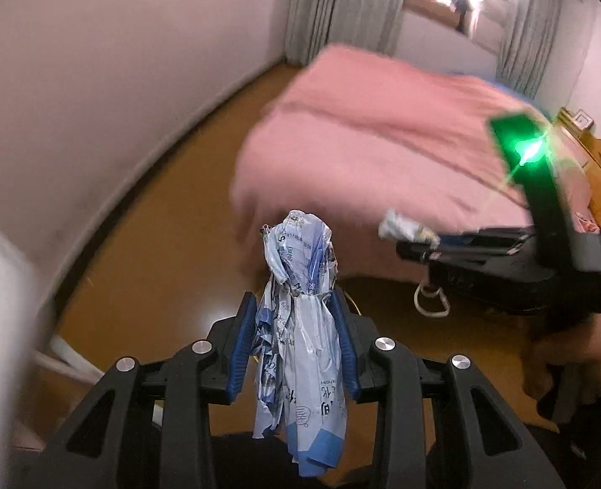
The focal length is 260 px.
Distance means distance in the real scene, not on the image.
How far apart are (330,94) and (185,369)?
3.057 feet

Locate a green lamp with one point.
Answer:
(528,150)

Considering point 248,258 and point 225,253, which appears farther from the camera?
point 225,253

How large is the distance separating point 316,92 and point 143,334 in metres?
0.966

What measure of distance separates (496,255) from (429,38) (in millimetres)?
2814

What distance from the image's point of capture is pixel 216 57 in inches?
43.50

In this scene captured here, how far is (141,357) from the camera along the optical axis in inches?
23.09

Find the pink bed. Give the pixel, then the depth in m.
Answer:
(373, 141), 0.653 m

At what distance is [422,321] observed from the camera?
0.808 meters

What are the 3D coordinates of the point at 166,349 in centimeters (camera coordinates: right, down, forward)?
(-37.9, 30.4, 62.2)

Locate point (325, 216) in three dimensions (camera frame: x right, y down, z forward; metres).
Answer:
(0.045, -0.051, 0.469)

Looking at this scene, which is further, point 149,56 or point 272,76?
point 272,76

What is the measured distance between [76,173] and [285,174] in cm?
67.9

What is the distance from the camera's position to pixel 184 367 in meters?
0.065

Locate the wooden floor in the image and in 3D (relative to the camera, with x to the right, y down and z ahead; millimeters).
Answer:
[188,255], at (-382, 39, 821)

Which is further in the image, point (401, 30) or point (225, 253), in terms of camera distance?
point (401, 30)

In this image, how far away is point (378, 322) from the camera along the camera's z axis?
2.579ft

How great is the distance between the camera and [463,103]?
4.244 ft

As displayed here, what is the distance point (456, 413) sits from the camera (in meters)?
0.049

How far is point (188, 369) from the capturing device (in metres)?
0.064
